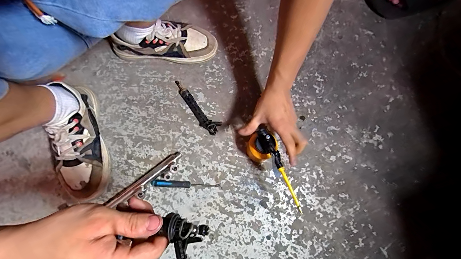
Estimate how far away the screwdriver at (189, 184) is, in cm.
46.0
